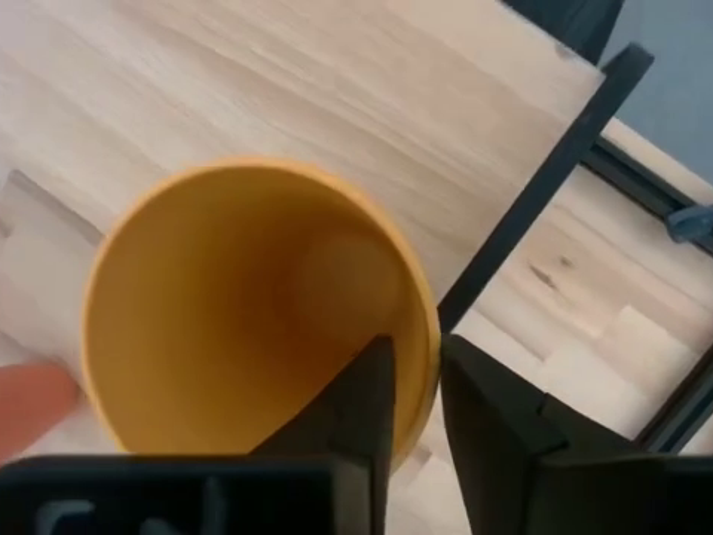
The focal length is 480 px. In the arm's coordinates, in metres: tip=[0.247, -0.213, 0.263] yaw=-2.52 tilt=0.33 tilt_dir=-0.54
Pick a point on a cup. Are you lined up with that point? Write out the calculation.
Cup: pixel (219, 240)
Spot straight below the gripper: (434, 302)
Gap right in the image ~ -0.060 m
Gap up in the image ~ 0.026 m
Image right, in the arm's axes = (cos(yaw), sin(yaw)) = (cos(-2.52), sin(-2.52)) = (-0.813, -0.582)
Image up, in the arm's axes = (-sin(yaw), cos(yaw)) = (0.582, -0.813)
Move = gap right * image right + gap up * image up = -0.060 * (-0.813, -0.582) + 0.026 * (0.582, -0.813) = (0.064, 0.014) m
New position = tip + move = (0.247, -0.213) + (0.064, 0.014) = (0.311, -0.199) m
Length of the move = sqrt(0.064**2 + 0.014**2) = 0.066 m
Lined up (within 0.02 m)? 0.066 >= 0.02, so no
